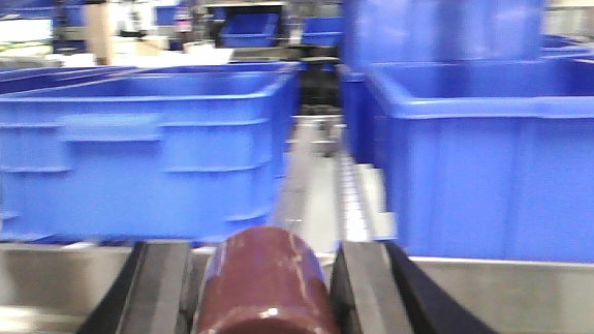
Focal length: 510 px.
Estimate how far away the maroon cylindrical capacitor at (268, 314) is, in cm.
9.4
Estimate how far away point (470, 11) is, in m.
0.855
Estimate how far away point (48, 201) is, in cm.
56.2
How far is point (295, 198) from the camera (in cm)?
66.2
